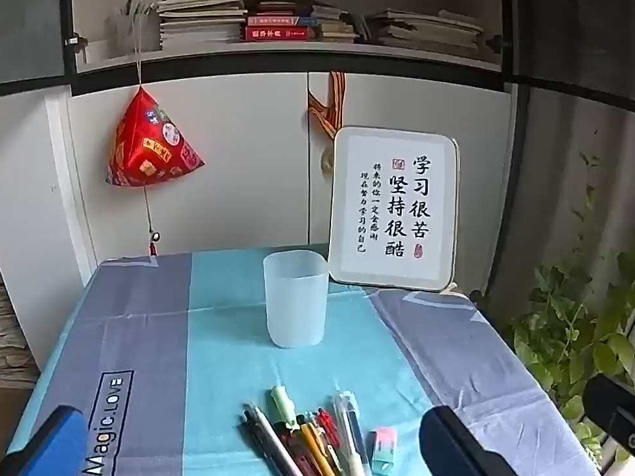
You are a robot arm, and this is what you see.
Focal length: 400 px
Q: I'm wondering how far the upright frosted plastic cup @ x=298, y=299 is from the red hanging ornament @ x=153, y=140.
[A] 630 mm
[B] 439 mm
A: [B]
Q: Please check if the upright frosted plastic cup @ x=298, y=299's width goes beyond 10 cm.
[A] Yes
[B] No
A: [B]
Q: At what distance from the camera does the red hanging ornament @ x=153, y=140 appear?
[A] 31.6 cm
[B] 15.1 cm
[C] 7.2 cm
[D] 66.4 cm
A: [D]
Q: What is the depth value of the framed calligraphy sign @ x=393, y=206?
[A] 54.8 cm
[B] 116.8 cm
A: [A]
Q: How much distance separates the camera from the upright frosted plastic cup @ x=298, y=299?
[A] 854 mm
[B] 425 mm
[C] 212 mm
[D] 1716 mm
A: [B]
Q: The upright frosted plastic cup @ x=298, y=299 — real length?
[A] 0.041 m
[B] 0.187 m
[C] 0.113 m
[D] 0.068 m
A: [C]
